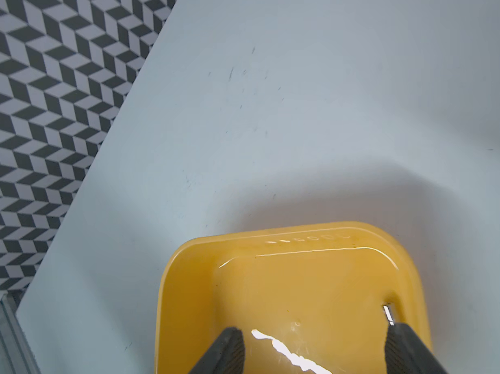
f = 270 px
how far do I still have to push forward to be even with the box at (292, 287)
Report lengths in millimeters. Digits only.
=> 136
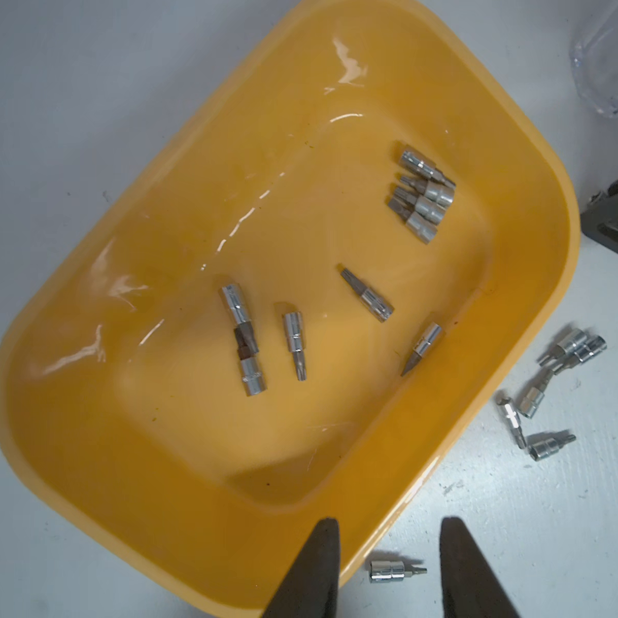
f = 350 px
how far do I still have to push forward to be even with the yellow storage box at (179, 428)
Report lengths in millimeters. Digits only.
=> 88
